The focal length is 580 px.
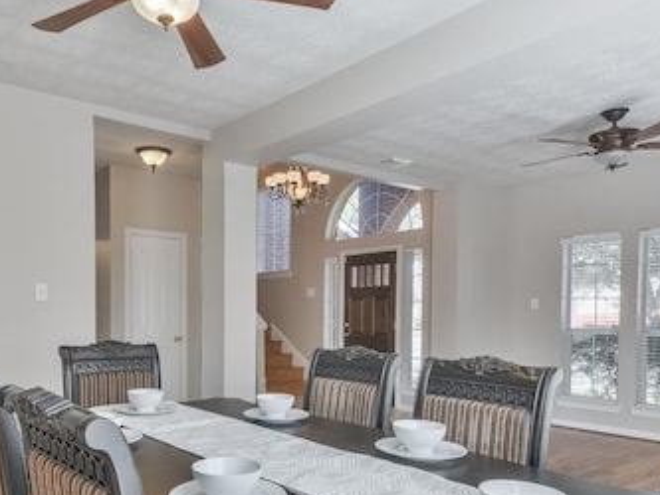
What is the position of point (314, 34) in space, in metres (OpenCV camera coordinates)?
(-0.11, -1.07, 3.13)

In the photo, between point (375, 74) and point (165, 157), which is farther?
point (165, 157)

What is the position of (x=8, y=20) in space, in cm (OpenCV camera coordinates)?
(-160, -112, 281)

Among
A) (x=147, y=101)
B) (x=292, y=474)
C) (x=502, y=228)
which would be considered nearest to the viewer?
(x=292, y=474)

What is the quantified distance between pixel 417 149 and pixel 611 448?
3.12 meters

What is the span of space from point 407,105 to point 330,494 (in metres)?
2.51

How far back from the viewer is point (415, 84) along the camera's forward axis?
3.19m

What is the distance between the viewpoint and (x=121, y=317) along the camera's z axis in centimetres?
545

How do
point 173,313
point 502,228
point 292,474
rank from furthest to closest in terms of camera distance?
point 502,228 > point 173,313 > point 292,474

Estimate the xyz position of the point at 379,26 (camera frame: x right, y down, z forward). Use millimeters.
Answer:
(214, -1072, 3090)

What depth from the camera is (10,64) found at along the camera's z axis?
3283 millimetres

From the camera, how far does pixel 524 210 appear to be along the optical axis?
6.94 m

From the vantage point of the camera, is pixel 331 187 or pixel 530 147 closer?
pixel 530 147

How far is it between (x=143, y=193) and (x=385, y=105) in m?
3.24

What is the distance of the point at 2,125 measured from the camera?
11.6 feet

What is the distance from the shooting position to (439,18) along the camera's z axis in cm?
304

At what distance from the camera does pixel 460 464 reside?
64.7 inches

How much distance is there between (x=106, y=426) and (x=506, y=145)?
4.97 metres

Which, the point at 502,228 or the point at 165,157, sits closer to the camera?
the point at 165,157

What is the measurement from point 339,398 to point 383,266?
4.90 metres

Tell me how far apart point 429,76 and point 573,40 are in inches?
25.8

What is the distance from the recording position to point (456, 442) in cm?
206

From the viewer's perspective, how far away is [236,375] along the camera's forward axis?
444 cm
